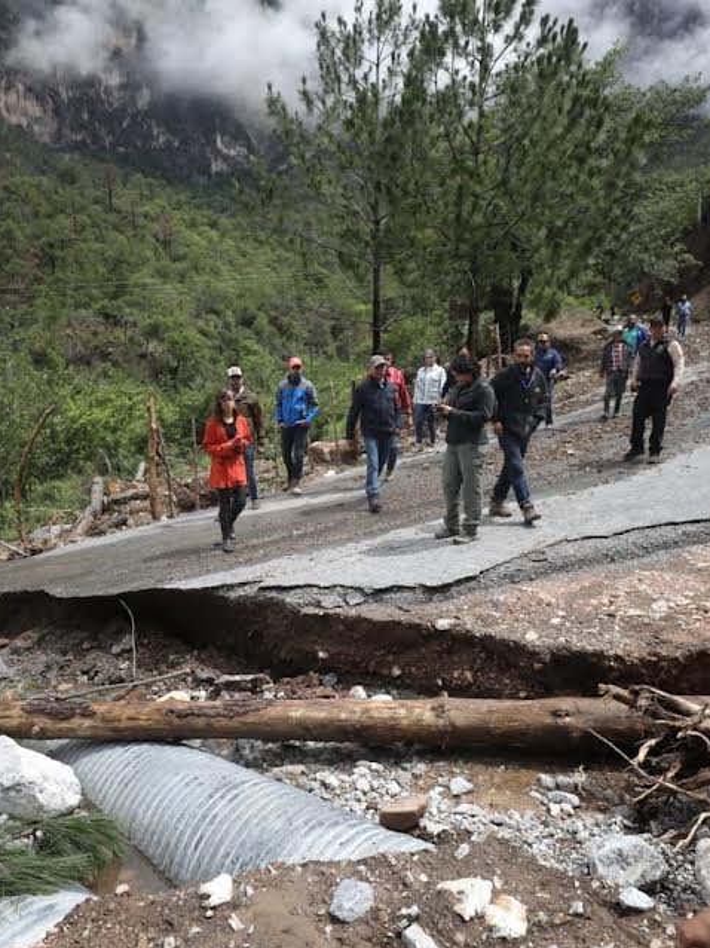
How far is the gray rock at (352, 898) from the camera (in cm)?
209.4
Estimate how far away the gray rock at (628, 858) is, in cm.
236.3
